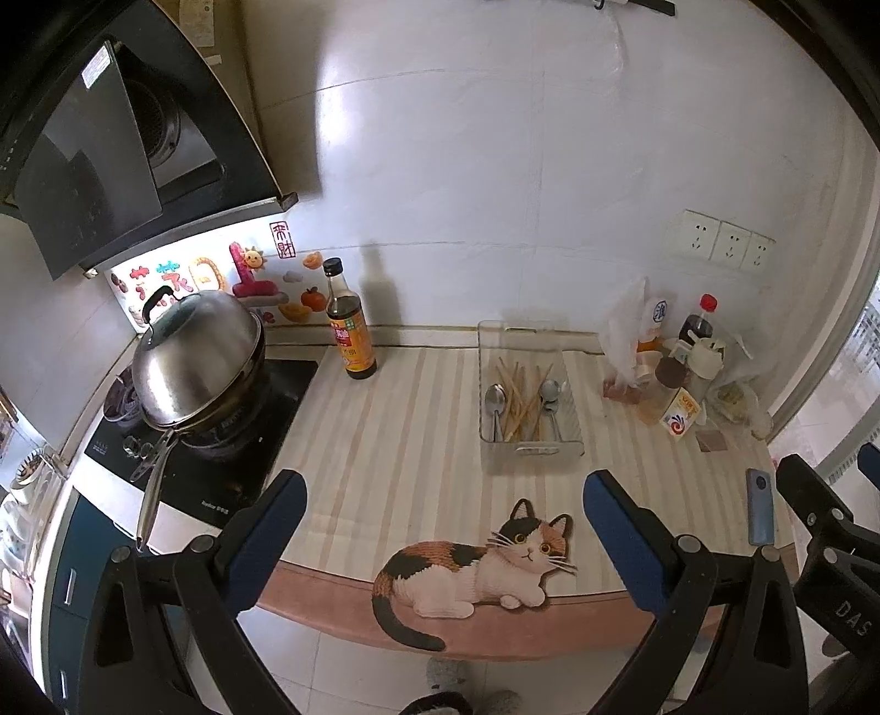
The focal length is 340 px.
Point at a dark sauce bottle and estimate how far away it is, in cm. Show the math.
Position in the image: (348, 325)
Opposite edges: (329, 323), (364, 314)
Size in the image = sqrt((364 - 329)^2 + (323 - 314)^2) = 36 px
True size: about 6.3 cm
Distance from the camera = focal length * true size / size in the image = 340 * 6.3 / 36 = 59.5 cm
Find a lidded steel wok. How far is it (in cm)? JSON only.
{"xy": [198, 362], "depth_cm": 42.5}
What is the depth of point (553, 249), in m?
0.532
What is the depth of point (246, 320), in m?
0.525
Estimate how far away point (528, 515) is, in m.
0.450
